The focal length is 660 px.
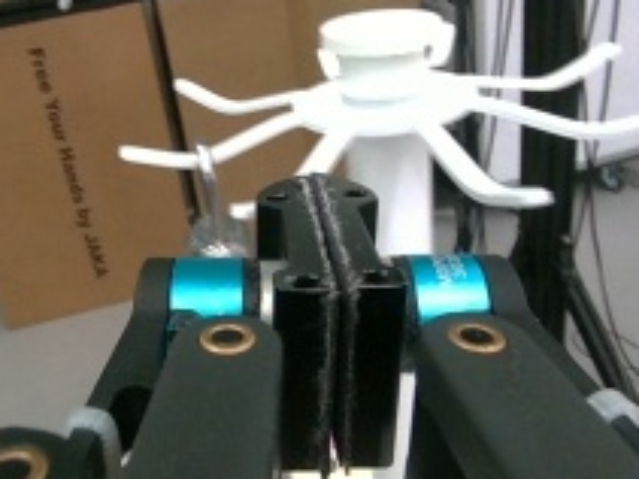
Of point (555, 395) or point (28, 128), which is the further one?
point (28, 128)

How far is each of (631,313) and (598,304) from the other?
0.264ft

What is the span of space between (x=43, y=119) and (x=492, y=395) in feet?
6.061

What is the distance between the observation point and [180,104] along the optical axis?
1810 mm

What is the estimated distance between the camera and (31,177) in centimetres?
177.0

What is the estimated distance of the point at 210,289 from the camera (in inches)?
3.55

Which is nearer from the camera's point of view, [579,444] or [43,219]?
[579,444]

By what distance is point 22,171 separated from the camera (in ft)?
5.751

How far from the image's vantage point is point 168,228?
1.975 m

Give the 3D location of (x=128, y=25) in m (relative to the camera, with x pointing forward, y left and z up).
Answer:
(1.674, 0.507, 0.568)

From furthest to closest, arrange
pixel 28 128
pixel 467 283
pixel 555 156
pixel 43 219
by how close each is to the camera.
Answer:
pixel 43 219, pixel 28 128, pixel 555 156, pixel 467 283

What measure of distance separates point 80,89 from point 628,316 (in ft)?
5.119

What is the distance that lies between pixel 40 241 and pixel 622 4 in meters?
1.978

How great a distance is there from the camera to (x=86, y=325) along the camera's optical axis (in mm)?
1929

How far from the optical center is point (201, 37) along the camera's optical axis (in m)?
1.735

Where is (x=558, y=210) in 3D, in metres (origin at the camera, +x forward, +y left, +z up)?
(1.396, -0.479, 0.061)

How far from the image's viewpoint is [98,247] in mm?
1924

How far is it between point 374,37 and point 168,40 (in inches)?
67.35

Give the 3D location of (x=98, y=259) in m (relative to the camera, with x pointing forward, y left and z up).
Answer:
(1.940, 0.674, -0.059)

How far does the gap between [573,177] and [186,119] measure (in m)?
1.019

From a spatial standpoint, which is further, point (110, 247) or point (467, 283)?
point (110, 247)

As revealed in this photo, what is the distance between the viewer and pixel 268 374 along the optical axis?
66 millimetres

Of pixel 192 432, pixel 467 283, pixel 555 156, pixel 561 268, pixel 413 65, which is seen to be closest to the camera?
pixel 192 432
